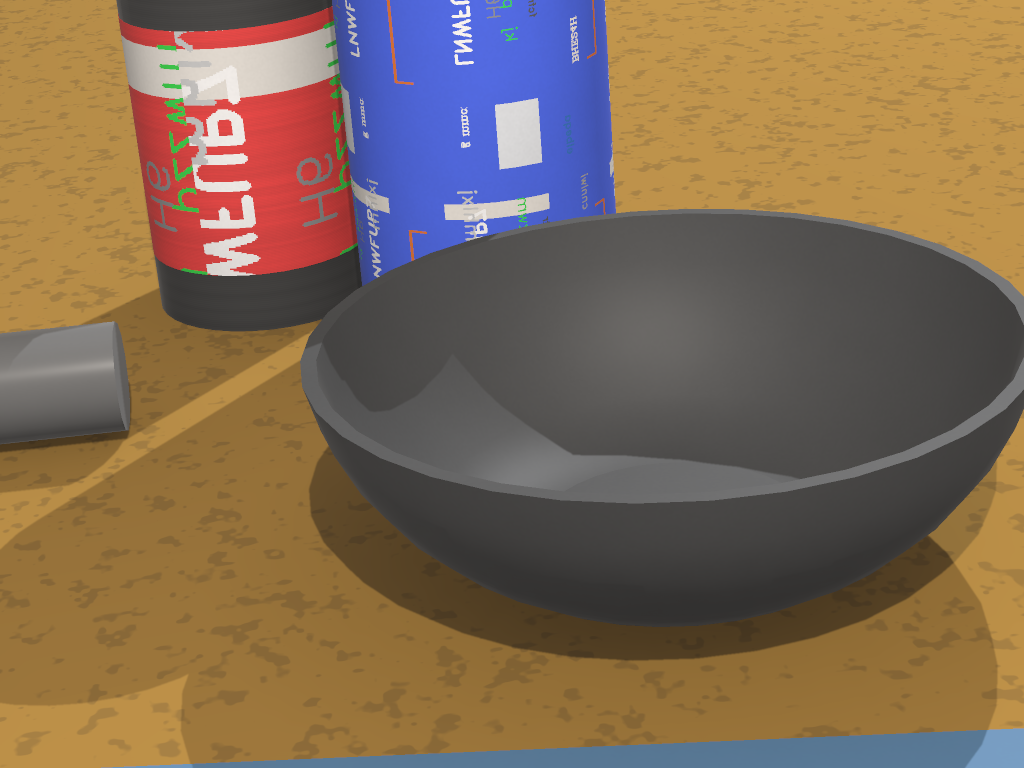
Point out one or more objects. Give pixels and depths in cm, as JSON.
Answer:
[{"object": "bowl", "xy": [671, 406], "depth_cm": 43.8}]

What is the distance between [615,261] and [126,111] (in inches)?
12.30

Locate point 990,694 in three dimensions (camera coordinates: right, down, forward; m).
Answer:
(0.080, 0.052, 0.347)

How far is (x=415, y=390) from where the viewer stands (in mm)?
419

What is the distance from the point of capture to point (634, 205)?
1.915 feet

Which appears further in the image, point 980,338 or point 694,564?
point 980,338

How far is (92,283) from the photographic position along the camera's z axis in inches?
21.91

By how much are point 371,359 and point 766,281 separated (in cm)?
8.9

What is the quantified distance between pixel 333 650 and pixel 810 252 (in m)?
0.136

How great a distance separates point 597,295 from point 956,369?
0.082 meters

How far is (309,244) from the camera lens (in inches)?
20.18

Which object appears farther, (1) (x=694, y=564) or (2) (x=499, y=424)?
(2) (x=499, y=424)

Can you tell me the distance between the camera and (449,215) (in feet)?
1.532

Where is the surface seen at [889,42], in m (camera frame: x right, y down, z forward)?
(0.132, -0.119, 0.720)

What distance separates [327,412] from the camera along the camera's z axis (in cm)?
36.2

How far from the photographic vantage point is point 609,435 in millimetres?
434

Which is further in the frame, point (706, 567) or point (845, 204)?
point (845, 204)

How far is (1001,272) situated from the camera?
0.518m
